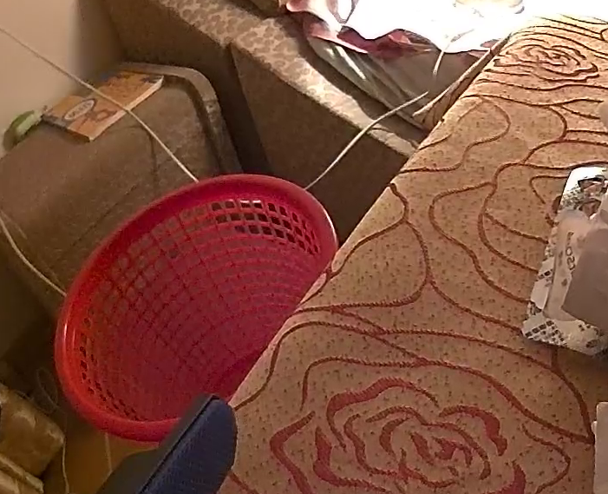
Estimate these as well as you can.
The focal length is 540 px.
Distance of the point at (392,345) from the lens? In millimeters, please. 189 millimeters
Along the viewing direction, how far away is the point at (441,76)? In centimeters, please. 73.3 centimeters
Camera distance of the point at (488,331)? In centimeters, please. 18.2 centimeters
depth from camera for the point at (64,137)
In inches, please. 35.6 inches
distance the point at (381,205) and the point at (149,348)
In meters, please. 0.262 meters
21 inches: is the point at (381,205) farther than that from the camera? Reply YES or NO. NO
